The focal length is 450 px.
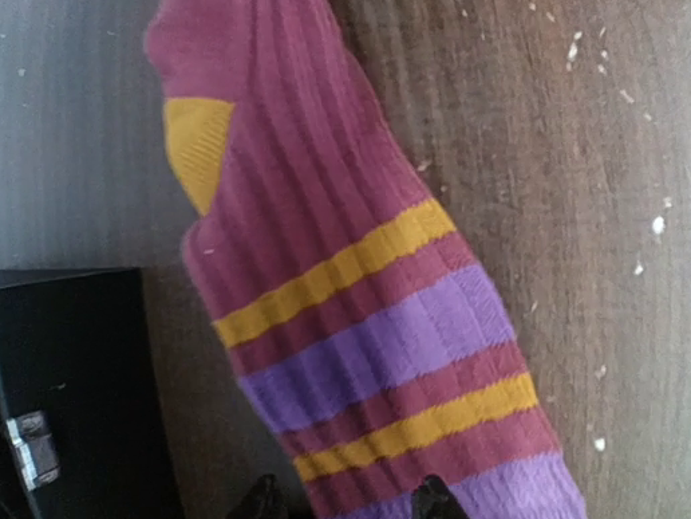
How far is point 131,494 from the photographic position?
6.92 inches

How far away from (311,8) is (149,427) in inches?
7.41

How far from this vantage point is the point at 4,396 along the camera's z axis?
0.129 m

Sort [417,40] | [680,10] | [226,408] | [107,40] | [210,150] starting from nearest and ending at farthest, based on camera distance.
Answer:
[680,10]
[417,40]
[210,150]
[226,408]
[107,40]

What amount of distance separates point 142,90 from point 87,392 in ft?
0.440

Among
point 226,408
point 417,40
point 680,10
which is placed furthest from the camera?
point 226,408

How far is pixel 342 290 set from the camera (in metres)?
0.128

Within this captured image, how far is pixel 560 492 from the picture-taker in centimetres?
10.8

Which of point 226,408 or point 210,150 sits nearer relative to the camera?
point 210,150

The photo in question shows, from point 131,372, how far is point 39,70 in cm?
21.8

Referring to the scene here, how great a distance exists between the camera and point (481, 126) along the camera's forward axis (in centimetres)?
11.4

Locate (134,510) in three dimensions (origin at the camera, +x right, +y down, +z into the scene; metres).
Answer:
(-0.100, 0.118, 0.176)

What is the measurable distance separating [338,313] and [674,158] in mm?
101

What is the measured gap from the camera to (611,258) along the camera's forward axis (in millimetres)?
101

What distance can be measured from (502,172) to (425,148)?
2.3 centimetres

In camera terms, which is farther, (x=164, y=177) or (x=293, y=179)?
(x=164, y=177)

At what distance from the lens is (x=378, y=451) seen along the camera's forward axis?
127mm

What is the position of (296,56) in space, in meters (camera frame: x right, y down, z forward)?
(-0.015, -0.062, 0.129)

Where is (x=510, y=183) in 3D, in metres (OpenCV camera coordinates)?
(0.043, -0.020, 0.112)

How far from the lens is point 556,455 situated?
0.109 m

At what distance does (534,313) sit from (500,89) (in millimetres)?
60

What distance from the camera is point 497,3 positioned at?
0.107 m

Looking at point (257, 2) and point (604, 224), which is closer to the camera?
point (604, 224)
